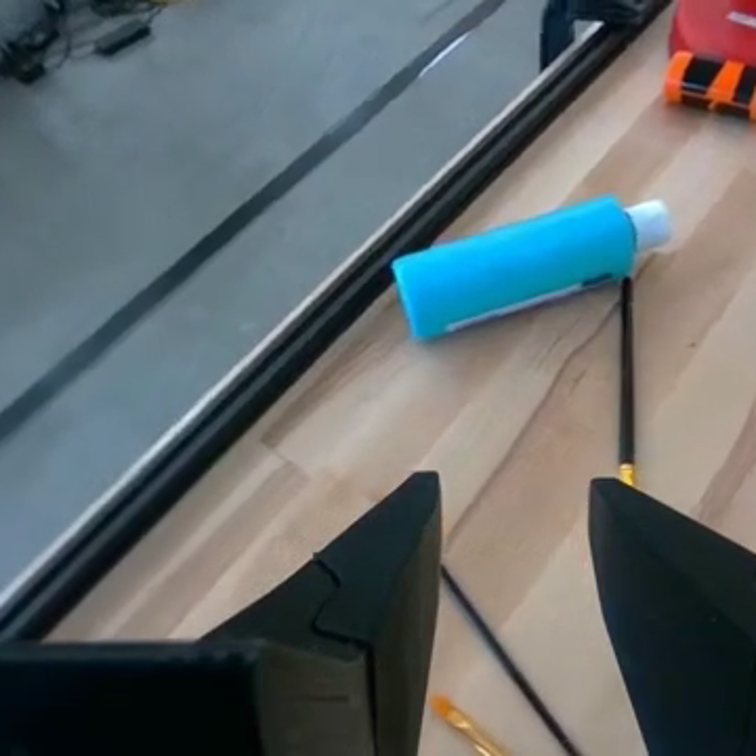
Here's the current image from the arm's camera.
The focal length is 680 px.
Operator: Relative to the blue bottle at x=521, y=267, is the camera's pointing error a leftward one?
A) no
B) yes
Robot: B)
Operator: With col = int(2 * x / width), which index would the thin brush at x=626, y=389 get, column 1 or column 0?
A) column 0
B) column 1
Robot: B)
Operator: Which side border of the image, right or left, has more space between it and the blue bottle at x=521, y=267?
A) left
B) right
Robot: A)
